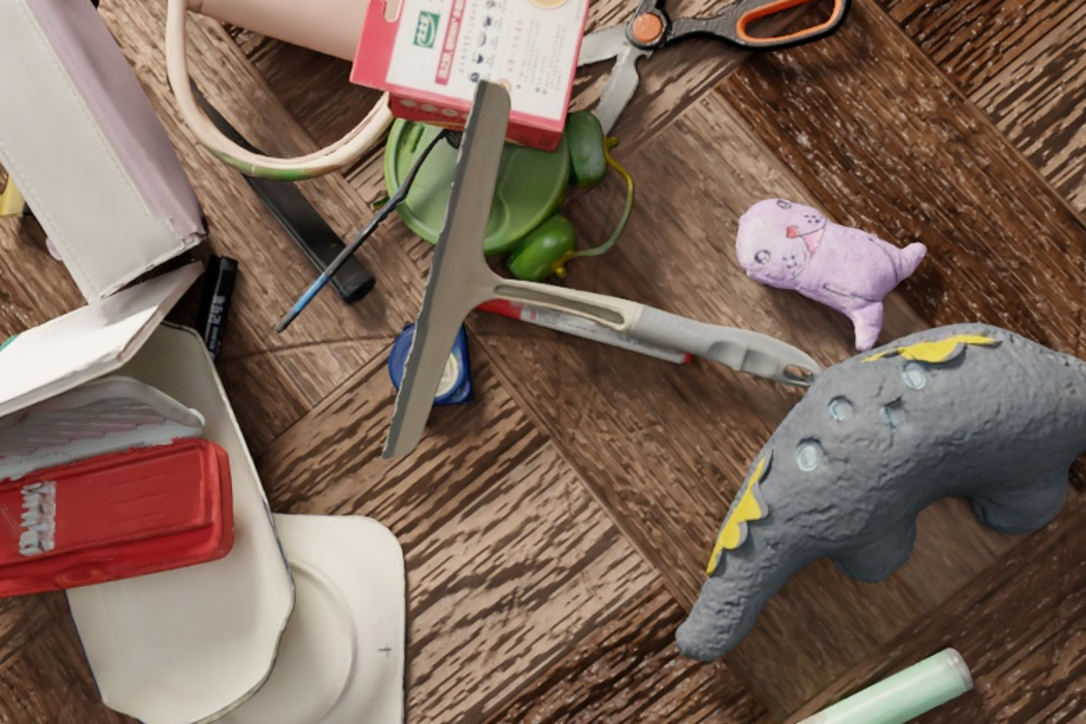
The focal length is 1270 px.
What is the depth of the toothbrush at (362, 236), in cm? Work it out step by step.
Edge pixels: (462, 132), (274, 330)
Actual size parallel to the image plane: about 16.7 cm
Size in pixels = sqrt((462 - 274)^2 + (330 - 132)^2) = 273 px
Distance from the camera = focal length * actual size / size in pixels = 1270 * 16.7 / 273 = 77.7 cm
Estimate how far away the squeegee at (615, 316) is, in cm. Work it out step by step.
Edge pixels: (403, 372), (821, 372)
Actual size parallel to the image plane: about 25.3 cm
Size in pixels = 821 - 403 = 418 px
Distance from the camera = focal length * actual size / size in pixels = 1270 * 25.3 / 418 = 76.9 cm
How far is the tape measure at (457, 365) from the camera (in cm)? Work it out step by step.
Edge pixels: (387, 364), (470, 364)
Actual size parallel to the image plane: about 5.4 cm
Size in pixels = 470 - 387 = 83 px
Distance from the camera = focal length * actual size / size in pixels = 1270 * 5.4 / 83 = 82.6 cm
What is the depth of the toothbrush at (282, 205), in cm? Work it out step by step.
Edge pixels: (191, 89), (366, 295)
Actual size parallel to the image plane: about 18.1 cm
Size in pixels = sqrt((366 - 191)^2 + (295 - 89)^2) = 270 px
Distance from the camera = focal length * actual size / size in pixels = 1270 * 18.1 / 270 = 85.1 cm
